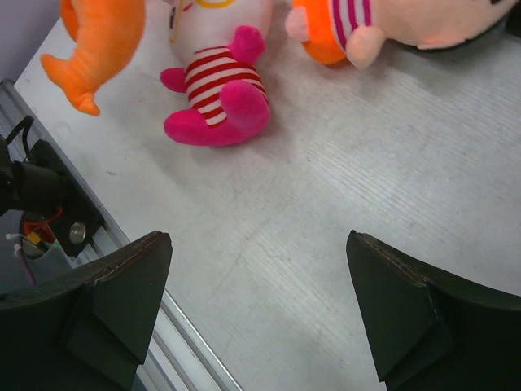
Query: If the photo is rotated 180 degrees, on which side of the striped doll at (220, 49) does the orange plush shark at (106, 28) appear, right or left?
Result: right
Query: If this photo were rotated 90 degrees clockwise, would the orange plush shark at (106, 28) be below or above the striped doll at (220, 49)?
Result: above
